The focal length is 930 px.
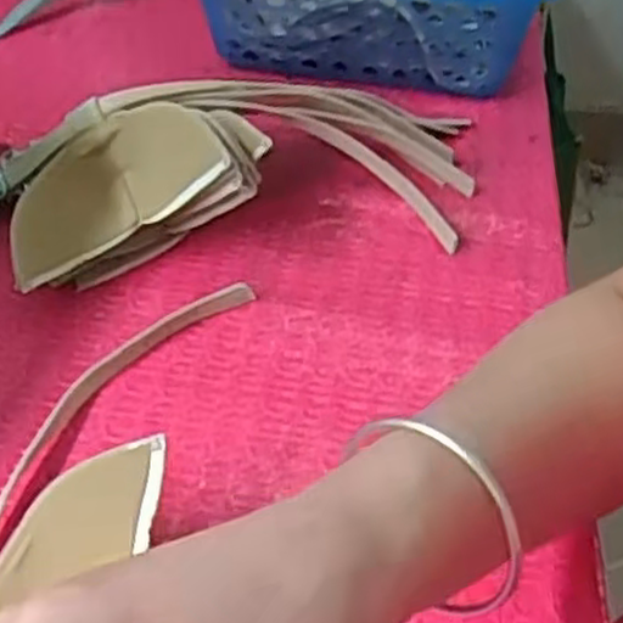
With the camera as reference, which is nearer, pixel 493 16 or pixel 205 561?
pixel 205 561

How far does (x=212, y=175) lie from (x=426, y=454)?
0.251 meters

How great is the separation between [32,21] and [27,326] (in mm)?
326

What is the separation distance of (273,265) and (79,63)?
0.307 meters

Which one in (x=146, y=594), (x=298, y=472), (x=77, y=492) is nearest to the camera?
(x=146, y=594)

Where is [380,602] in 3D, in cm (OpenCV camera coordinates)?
(1.4, 5.9, 19.3)

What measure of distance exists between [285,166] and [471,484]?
32.8 cm

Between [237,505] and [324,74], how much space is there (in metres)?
0.347

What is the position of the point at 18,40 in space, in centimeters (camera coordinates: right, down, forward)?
(-21.6, -20.0, 68.6)

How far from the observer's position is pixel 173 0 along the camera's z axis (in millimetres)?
742

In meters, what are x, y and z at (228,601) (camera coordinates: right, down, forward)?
(-0.015, 0.052, 0.169)

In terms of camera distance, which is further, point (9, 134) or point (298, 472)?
point (9, 134)

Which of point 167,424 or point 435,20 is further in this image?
point 435,20

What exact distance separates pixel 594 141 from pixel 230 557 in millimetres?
1750

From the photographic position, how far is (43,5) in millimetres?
695

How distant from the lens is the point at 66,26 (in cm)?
70.2

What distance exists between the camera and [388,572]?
19.7 cm

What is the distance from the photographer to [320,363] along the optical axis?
0.448 m

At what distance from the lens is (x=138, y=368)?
444mm

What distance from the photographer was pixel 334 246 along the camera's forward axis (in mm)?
514

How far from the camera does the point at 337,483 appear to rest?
0.216 meters

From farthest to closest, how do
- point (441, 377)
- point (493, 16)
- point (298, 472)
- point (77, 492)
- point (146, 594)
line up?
point (493, 16), point (441, 377), point (298, 472), point (77, 492), point (146, 594)

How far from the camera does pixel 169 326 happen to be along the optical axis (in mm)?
460
